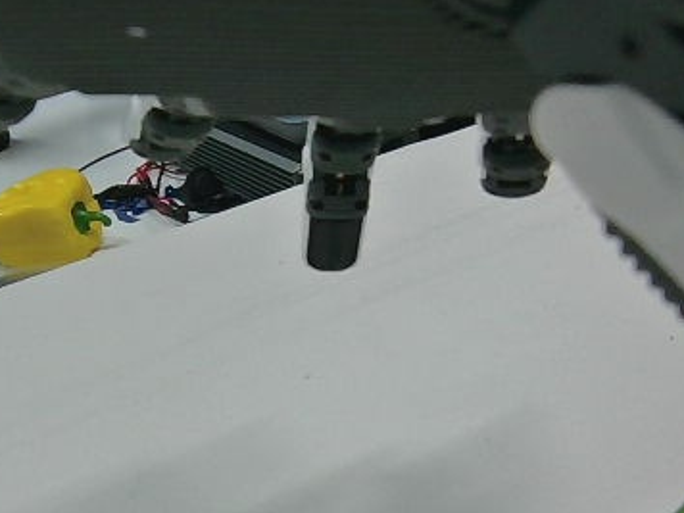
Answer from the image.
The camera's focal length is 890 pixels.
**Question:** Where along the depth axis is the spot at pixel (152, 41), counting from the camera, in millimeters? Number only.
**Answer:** 92

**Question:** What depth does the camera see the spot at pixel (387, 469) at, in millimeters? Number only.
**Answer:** 339

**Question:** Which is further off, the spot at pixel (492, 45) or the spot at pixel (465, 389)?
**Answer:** spot at pixel (465, 389)

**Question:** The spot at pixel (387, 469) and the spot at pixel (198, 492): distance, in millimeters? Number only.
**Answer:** 73

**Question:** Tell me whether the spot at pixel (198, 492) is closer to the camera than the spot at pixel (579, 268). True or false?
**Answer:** True.

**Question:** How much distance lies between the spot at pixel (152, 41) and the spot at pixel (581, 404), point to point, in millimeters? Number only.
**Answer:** 312

